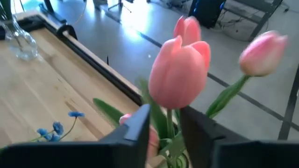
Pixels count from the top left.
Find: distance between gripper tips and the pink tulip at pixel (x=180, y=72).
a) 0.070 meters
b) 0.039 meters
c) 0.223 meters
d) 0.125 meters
b
